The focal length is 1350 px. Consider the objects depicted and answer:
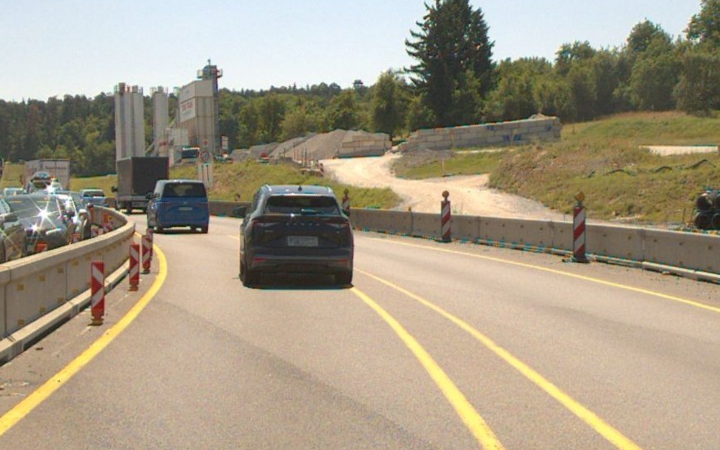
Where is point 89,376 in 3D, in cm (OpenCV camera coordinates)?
(-226, 120, 1130)

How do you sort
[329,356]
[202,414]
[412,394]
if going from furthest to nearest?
[329,356]
[412,394]
[202,414]

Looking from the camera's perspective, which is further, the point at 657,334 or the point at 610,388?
the point at 657,334

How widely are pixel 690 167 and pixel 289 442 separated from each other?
6773cm

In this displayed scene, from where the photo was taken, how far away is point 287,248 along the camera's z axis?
21219mm

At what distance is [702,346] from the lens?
13638 millimetres

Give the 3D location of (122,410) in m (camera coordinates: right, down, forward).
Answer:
(-1.68, 1.24, 9.57)

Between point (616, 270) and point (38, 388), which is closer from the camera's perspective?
point (38, 388)

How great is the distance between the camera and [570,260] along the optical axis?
29.5 metres

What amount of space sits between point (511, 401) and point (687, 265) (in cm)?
1573

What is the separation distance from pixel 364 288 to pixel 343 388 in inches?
436

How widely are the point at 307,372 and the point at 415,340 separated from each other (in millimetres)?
2933

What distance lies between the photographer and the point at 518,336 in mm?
14404

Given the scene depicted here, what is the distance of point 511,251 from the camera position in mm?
33350

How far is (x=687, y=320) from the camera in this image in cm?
1635

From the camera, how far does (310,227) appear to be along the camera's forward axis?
21.2 metres

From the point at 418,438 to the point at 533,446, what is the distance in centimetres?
75

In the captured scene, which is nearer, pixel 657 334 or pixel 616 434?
pixel 616 434

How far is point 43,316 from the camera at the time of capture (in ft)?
47.2

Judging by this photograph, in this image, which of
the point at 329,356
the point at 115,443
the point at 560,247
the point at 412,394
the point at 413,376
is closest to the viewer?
the point at 115,443

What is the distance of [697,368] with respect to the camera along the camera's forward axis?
11.9 m

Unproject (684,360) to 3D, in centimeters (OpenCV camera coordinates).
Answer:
(299, 118, 1245)

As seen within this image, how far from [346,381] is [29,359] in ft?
10.9
